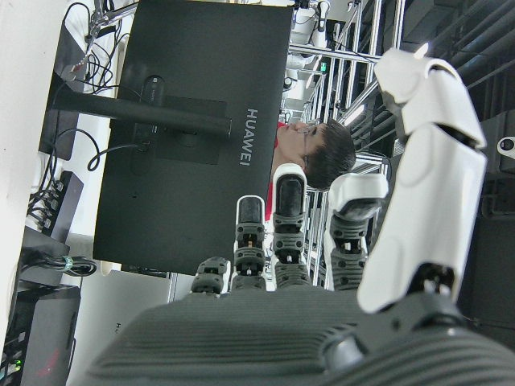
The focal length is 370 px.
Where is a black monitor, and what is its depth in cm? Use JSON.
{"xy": [210, 59], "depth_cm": 71.3}
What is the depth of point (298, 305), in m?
0.111
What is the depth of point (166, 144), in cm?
70.2
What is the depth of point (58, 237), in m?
0.734
